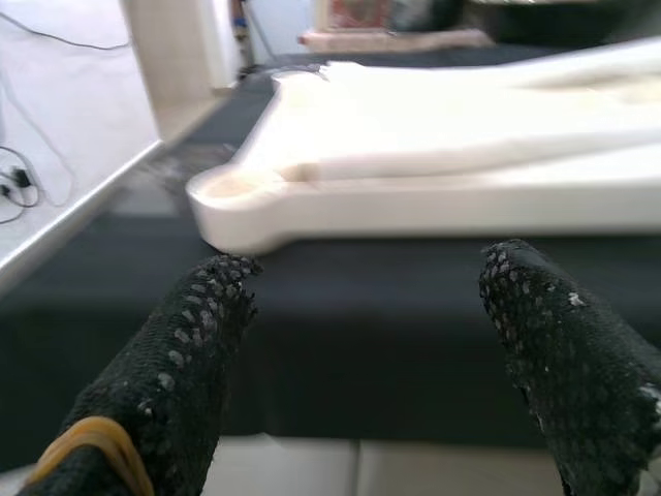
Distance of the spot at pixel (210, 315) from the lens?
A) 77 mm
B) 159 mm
A)
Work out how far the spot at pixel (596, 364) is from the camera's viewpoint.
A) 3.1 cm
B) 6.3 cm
B)
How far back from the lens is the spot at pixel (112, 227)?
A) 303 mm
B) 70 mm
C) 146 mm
A)
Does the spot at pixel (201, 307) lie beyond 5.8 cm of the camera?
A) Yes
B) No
A)
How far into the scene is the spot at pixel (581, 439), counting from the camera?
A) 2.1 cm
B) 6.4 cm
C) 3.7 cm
B)
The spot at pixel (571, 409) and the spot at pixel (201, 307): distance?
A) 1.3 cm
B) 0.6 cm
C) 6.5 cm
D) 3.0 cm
C)
